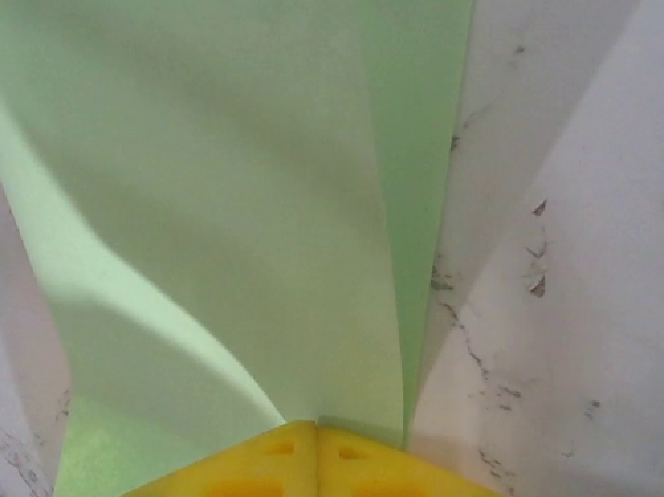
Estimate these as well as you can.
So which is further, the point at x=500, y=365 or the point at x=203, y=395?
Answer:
point at x=203, y=395
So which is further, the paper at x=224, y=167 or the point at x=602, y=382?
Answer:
paper at x=224, y=167
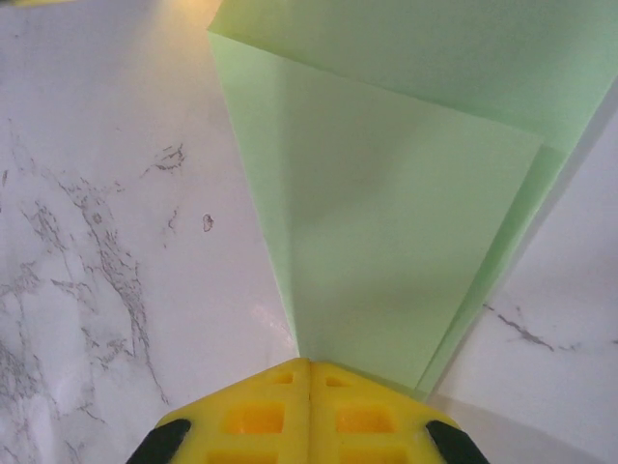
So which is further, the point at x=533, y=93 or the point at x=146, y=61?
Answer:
point at x=146, y=61
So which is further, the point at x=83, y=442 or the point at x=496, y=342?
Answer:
point at x=83, y=442
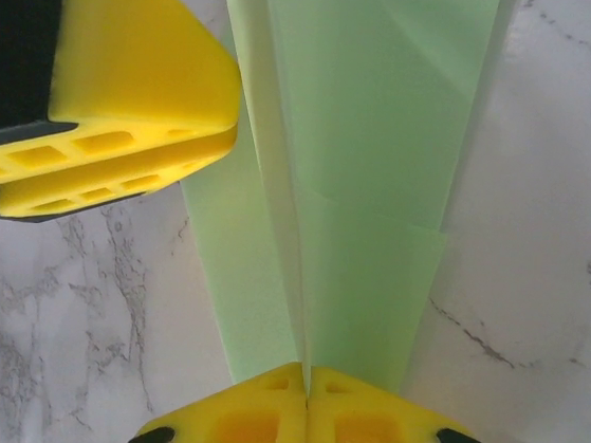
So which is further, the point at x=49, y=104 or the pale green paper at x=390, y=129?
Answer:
pale green paper at x=390, y=129
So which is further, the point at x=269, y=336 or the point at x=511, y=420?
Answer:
point at x=269, y=336
